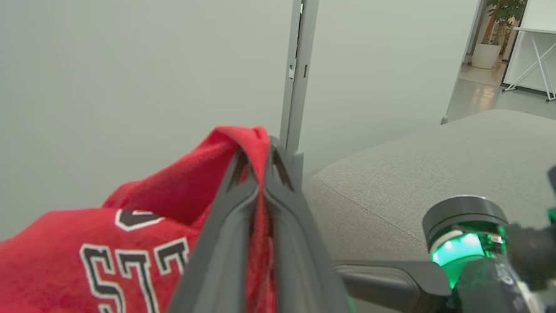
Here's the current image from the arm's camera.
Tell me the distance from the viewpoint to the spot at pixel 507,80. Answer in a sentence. The depth of the spot at pixel 507,80 is 377.2 centimetres.
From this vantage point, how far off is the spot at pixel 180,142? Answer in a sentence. From the lens, the spot at pixel 180,142 is about 66.7 centimetres away.
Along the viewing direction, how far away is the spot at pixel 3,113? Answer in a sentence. The camera's distance to the spot at pixel 3,113 comes out to 43.4 centimetres.
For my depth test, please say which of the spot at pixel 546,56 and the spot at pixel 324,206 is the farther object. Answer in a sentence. Of the spot at pixel 546,56 and the spot at pixel 324,206, the one with the larger depth is the spot at pixel 546,56.
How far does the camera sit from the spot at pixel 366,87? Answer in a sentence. The spot at pixel 366,87 is at a depth of 104.0 centimetres.
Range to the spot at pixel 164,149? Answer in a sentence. Seen from the camera, the spot at pixel 164,149 lies at a depth of 64.9 centimetres.
